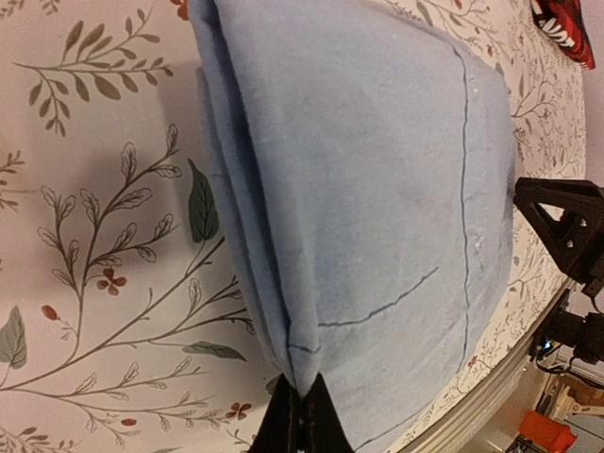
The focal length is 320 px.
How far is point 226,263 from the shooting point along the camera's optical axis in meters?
0.143

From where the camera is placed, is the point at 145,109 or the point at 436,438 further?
the point at 436,438

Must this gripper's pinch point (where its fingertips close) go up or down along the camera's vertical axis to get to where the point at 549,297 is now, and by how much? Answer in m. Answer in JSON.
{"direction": "down", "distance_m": 0.082}

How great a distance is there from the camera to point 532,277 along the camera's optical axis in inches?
14.06

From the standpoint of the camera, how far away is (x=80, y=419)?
0.115 metres

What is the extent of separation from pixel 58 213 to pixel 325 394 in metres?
0.116

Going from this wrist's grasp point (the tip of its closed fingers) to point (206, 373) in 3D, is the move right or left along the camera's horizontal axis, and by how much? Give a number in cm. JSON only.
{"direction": "left", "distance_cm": 4.7}

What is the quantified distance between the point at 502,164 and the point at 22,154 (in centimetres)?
30.8

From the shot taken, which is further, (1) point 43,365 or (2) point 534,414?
(2) point 534,414

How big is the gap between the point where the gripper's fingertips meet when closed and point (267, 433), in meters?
0.034

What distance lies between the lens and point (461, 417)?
0.331 metres

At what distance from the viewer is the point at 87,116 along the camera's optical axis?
102mm

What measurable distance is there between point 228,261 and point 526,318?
453 mm

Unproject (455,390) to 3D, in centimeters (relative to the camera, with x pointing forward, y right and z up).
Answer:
(29.5, 17.3, -18.6)

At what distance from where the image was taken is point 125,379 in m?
0.126

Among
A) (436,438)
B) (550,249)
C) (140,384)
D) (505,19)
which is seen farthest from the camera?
(436,438)

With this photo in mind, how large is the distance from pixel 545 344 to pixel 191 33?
70.5cm

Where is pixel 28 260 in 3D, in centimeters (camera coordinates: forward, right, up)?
(9.8, -11.0, -1.6)

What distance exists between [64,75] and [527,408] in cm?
101.3

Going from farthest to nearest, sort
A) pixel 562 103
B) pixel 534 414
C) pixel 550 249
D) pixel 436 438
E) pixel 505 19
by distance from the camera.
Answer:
pixel 534 414
pixel 562 103
pixel 436 438
pixel 505 19
pixel 550 249

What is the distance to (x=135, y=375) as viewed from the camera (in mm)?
128

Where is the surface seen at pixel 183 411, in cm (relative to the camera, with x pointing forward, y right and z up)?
(14.4, -6.1, -10.1)

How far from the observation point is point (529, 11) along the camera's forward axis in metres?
0.268

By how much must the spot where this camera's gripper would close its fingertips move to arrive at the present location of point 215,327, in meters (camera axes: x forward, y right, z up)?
(0.052, -0.040, 0.001)

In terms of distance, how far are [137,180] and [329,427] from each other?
110mm

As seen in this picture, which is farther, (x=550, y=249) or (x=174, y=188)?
(x=550, y=249)

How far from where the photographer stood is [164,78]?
0.115 m
